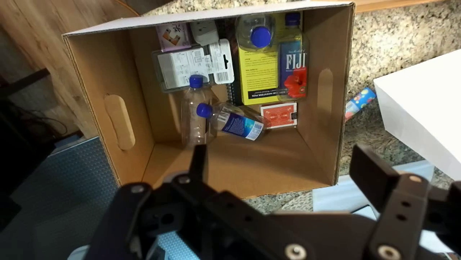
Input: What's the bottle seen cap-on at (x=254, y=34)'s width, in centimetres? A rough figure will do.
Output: About 3 centimetres
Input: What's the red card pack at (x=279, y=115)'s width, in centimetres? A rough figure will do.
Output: About 9 centimetres
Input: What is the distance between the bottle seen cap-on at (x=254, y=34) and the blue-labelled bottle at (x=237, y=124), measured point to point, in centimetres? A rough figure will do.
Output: About 27 centimetres
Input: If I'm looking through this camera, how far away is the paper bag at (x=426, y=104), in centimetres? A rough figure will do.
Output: About 49 centimetres
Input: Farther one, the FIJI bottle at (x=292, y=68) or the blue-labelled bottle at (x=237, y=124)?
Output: The blue-labelled bottle
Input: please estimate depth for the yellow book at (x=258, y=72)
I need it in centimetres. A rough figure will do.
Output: About 60 centimetres
